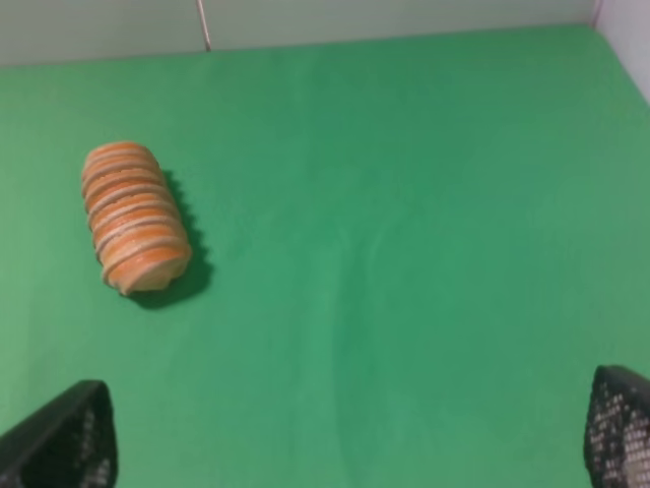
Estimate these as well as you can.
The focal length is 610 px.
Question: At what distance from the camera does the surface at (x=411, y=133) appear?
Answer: 22.1 in.

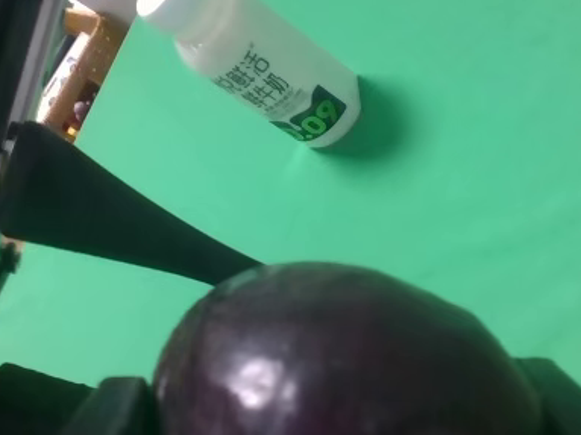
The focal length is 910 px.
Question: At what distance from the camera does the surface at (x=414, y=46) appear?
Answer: 21.8 in.

